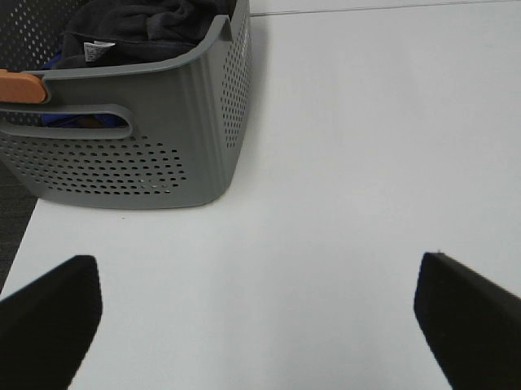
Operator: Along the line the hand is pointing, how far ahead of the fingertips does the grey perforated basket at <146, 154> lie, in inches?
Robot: Around 9.7 inches.
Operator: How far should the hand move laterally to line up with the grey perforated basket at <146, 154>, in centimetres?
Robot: 9.7 centimetres left.
